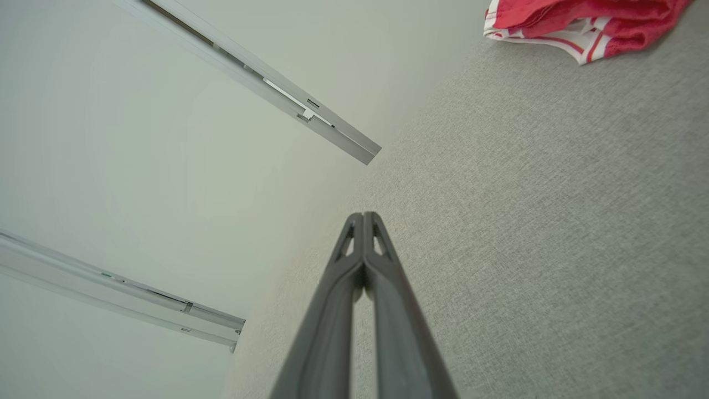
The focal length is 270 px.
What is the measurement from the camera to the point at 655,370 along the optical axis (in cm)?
11.1

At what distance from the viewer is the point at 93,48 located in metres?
0.637

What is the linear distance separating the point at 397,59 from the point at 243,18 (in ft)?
1.228

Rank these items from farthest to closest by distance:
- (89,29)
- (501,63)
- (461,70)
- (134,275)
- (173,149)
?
1. (134,275)
2. (173,149)
3. (89,29)
4. (461,70)
5. (501,63)

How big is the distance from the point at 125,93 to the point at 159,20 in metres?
0.233

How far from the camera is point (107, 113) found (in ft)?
2.393

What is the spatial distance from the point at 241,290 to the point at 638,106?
1.302 m

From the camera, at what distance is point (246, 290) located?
1.179m

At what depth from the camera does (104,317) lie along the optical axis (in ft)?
3.568

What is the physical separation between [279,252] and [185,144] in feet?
1.628

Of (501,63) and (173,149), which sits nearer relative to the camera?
(501,63)

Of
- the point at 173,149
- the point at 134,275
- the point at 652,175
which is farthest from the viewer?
the point at 134,275

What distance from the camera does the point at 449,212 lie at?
0.245 meters

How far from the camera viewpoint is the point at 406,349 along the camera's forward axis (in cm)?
5.6

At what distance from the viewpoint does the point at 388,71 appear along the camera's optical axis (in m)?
0.694

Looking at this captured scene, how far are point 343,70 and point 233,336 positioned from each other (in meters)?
1.237

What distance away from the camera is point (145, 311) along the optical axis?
113.7 centimetres

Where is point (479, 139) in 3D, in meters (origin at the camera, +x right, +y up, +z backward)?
(0.119, 0.057, -0.260)

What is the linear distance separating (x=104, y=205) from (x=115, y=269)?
0.336m

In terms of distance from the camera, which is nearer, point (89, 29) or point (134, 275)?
point (89, 29)

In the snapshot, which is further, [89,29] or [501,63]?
[89,29]

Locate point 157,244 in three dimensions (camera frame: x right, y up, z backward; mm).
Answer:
(-738, -170, -1010)

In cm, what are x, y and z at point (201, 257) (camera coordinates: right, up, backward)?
(-59.4, -22.9, -105.8)
